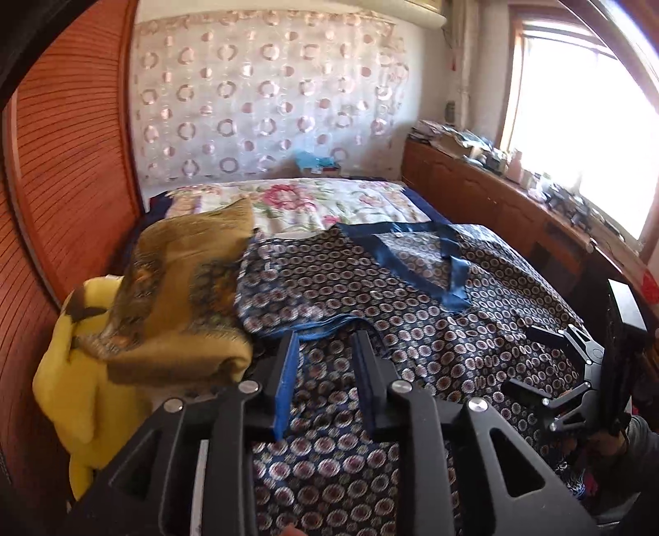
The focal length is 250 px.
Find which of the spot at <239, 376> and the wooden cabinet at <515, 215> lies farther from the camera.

the wooden cabinet at <515, 215>

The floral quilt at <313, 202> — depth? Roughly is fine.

1.17 m

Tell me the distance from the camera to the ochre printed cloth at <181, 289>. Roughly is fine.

0.23 m

